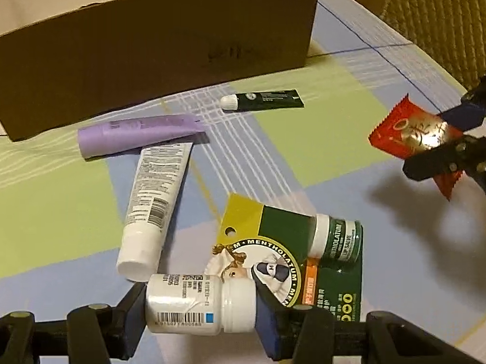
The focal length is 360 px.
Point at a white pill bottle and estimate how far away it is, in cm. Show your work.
Location: (180, 304)
Endpoints: (200, 334), (201, 275)
Size in pixels = √((201 - 200)² + (334 - 275)²) = 59 px
Real size ≈ 2.5 cm
Distance from the camera = focal length × real size / size in pixels = 360 × 2.5 / 59 = 15.3 cm
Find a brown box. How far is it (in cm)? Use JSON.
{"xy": [77, 40], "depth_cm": 27.0}
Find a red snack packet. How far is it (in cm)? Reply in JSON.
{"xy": [410, 131], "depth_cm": 20.2}
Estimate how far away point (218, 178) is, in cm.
29.4
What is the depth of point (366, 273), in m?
0.241
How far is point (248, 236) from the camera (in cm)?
26.0
